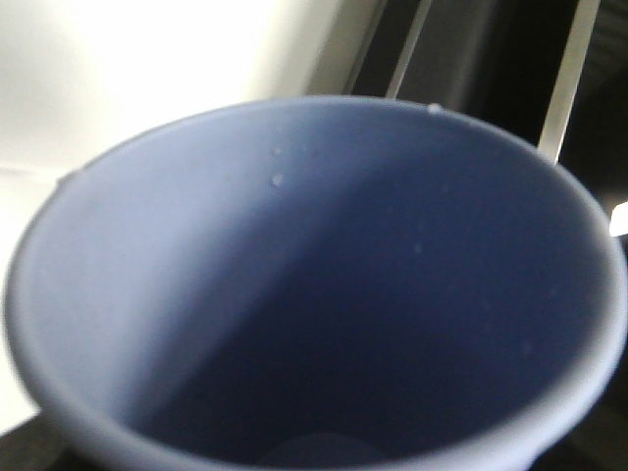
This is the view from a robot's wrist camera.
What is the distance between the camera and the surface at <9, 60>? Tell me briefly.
Approximately 33.3 cm.
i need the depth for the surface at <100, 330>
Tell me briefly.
The camera is 8.6 cm from the surface at <100, 330>.
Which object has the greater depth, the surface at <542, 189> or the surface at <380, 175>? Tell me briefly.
That would be the surface at <380, 175>.
